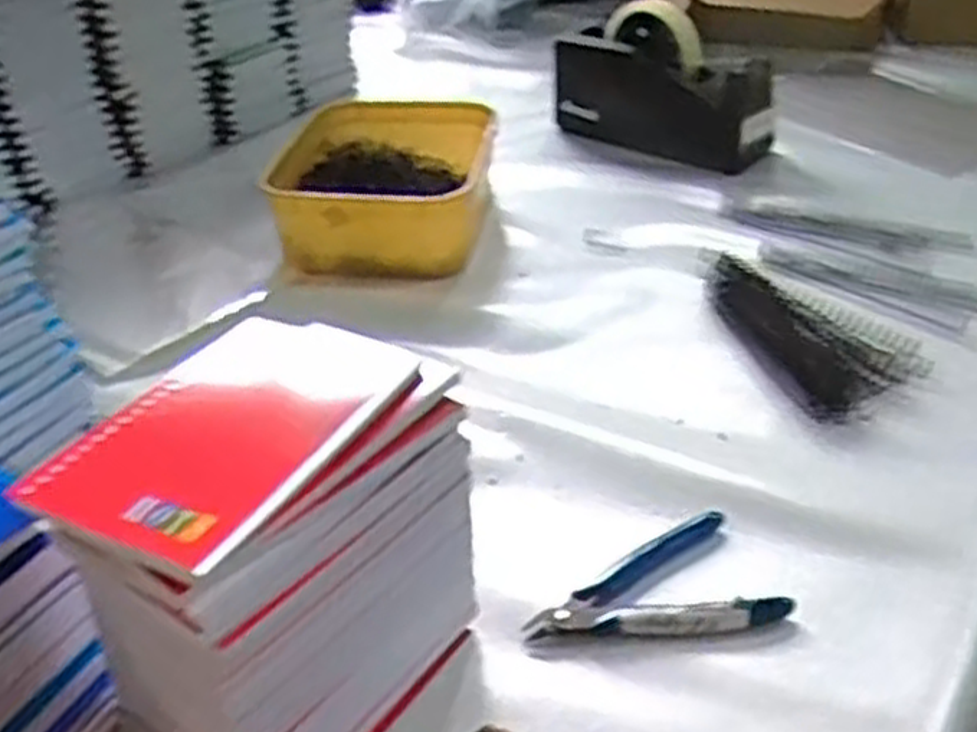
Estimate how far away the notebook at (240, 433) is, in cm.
38.2
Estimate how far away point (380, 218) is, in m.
0.799
